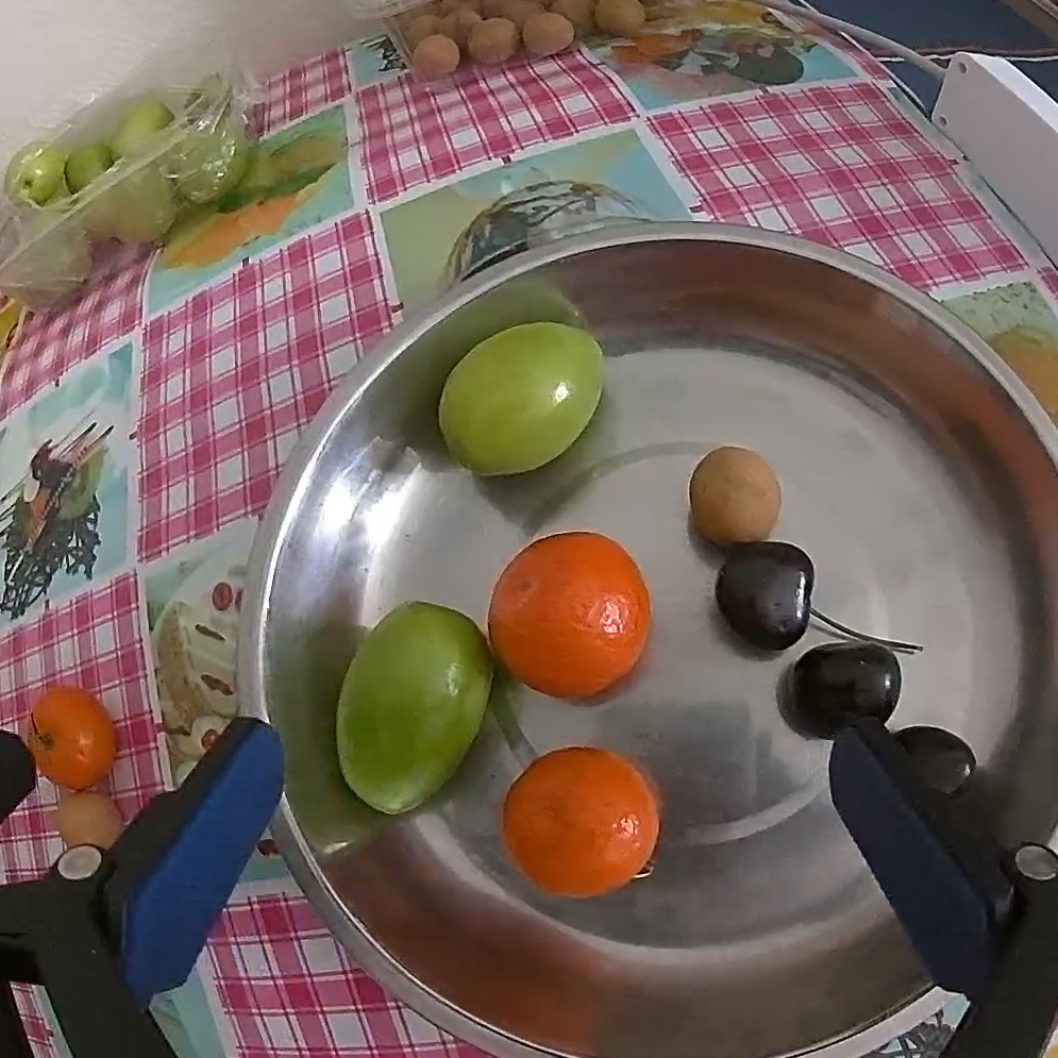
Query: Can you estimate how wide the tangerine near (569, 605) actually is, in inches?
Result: 1.5
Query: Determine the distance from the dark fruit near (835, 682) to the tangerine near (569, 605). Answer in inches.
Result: 2.7
